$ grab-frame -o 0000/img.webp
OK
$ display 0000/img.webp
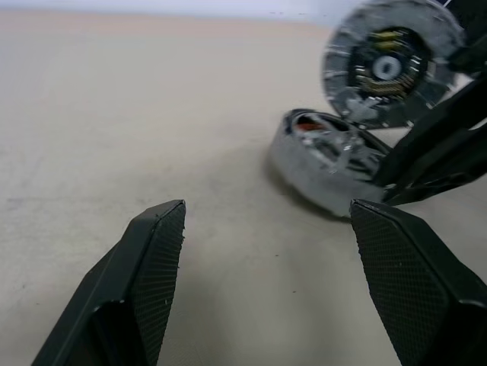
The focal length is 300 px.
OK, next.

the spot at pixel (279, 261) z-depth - 16cm.
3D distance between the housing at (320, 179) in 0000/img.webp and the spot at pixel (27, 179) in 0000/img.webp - 18cm.
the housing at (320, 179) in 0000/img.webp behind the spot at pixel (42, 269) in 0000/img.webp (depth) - 4cm.
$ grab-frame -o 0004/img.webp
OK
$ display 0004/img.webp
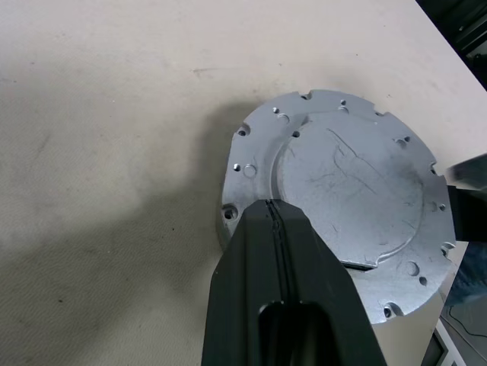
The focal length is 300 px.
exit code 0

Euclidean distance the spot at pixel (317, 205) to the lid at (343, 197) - 1cm.
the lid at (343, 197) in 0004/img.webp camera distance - 11cm.
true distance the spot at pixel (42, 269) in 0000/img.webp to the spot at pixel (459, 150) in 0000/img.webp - 20cm.
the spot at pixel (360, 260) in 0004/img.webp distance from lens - 10cm.
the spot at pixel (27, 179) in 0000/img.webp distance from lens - 18cm.
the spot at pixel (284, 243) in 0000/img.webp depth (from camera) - 17cm.
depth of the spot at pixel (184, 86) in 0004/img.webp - 15cm.
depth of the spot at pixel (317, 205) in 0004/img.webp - 11cm.
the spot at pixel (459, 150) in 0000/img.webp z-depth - 14cm.
